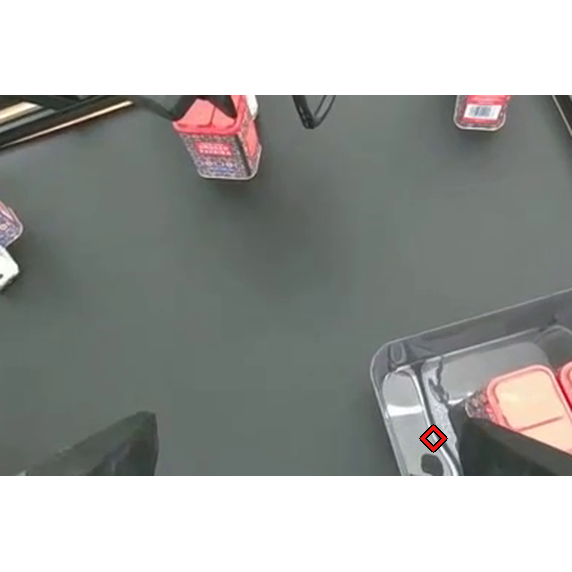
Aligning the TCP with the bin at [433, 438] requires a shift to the right.
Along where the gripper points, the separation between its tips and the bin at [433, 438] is 27.2 cm.
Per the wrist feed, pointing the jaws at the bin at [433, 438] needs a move down.
